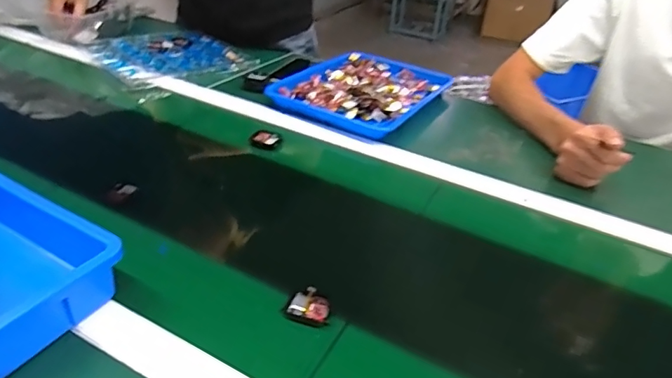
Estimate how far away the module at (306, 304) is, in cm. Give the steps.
Opposite edges: (283, 309), (330, 309)
Physical size ~ 4.6 cm
Apparent size = 330 - 283 = 47 px
Focal length ~ 480 px
Depth = focal length * physical size / apparent size = 480 * 4.6 / 47 = 47.0 cm
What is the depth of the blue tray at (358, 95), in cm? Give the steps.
Opposite edges: (264, 94), (453, 78)
Physical size ~ 35.6 cm
Apparent size = sqrt((453 - 264)**2 + (94 - 78)**2) = 190 px
Depth = focal length * physical size / apparent size = 480 * 35.6 / 190 = 89.9 cm
